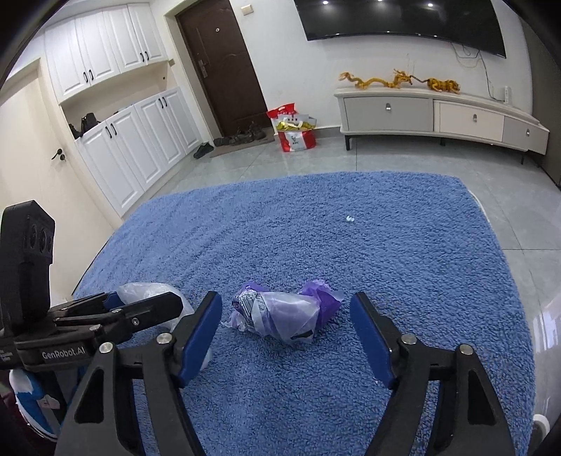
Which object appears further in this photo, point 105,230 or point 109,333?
point 105,230

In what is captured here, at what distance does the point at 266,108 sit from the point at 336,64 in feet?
3.672

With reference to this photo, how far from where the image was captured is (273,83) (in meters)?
1.370

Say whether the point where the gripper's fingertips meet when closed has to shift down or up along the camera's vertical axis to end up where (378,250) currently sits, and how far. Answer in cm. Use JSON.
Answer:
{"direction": "up", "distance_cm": 2.7}

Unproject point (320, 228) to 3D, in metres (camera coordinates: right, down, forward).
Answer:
(0.032, -0.009, 0.188)

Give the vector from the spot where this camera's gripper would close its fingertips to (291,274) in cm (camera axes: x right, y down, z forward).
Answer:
(0.4, -0.9, 3.4)

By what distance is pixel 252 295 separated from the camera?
0.401ft

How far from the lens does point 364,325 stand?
8.7 centimetres

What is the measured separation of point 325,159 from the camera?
133.7cm

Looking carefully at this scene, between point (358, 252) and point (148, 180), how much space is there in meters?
2.177

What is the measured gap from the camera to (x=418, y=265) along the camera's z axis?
134 millimetres

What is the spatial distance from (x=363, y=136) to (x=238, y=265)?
64.49 inches

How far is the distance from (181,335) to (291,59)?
1748 millimetres

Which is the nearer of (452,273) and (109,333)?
(109,333)

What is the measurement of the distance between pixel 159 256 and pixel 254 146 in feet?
6.201

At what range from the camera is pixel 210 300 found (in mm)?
97

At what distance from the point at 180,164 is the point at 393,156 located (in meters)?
2.094

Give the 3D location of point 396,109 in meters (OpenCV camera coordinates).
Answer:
(0.681, -0.791, 1.022)

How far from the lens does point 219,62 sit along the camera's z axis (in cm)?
176.1

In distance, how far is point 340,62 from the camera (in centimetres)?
109.8

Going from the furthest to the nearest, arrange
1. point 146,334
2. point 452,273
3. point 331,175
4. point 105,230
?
point 105,230, point 331,175, point 146,334, point 452,273

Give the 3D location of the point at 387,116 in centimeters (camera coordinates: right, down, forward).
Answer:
(63.5, -75.7, 107.6)

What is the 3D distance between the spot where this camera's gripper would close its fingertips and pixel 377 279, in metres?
0.064

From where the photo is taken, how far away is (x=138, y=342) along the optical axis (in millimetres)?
150

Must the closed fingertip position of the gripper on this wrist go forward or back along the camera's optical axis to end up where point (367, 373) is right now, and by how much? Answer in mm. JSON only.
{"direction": "back", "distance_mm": 31}

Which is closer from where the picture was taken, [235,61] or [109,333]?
[109,333]

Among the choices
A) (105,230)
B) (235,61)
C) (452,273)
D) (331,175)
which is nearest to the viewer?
(452,273)
